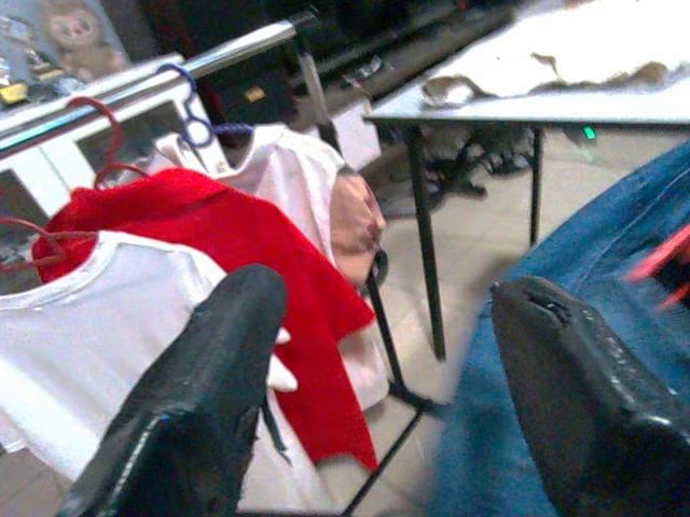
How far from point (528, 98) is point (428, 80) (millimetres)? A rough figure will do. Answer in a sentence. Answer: A straight line from point (428, 80) to point (528, 98) would be 171 mm long.
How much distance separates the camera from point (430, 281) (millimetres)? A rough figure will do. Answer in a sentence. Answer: Looking through the camera, point (430, 281) is about 1013 mm away.
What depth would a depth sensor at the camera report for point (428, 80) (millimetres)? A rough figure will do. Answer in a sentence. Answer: The camera sees point (428, 80) at a depth of 739 mm.
